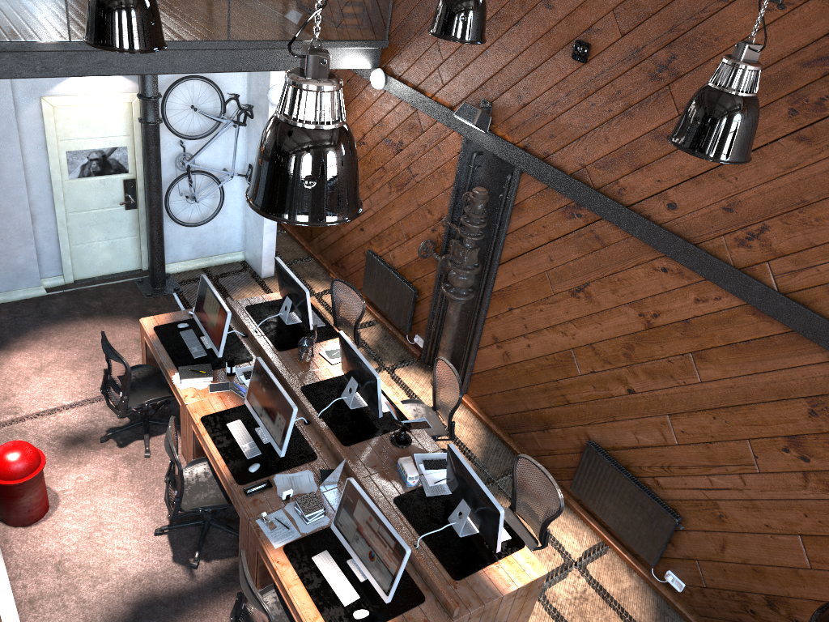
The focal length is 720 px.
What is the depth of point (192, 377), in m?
6.35
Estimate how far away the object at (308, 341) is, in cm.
684.4
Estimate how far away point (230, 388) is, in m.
6.26
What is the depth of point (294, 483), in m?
5.56
